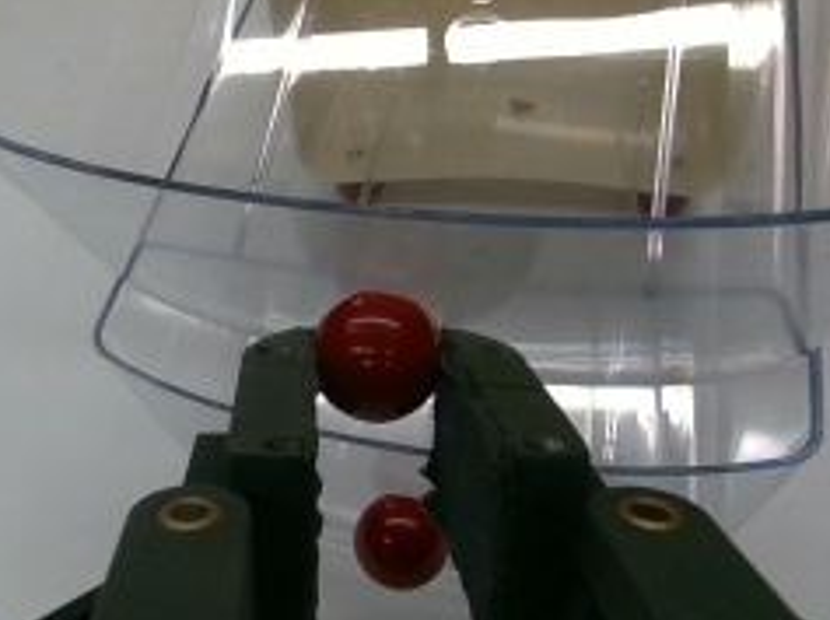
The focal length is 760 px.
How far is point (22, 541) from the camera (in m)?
0.188
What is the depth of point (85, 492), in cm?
19.5
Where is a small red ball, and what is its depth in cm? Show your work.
Pixel: (400, 537)
Edge pixels: (371, 503), (423, 582)
Size in pixels = sqrt((423 - 371)^2 + (582 - 503)^2) = 95 px
Physical size: about 1.4 cm
Distance from the camera = focal length * physical size / size in pixels = 760 * 1.4 / 95 = 11.2 cm
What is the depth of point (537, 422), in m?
0.080
